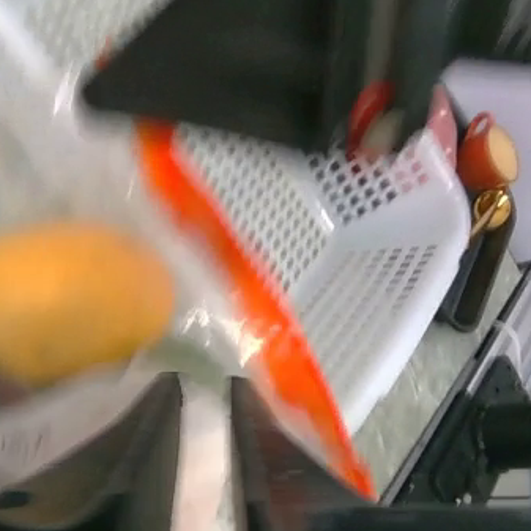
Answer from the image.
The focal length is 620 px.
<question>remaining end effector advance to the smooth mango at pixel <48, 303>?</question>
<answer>About 0.053 meters.</answer>
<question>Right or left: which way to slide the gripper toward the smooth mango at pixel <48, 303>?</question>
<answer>Left.</answer>
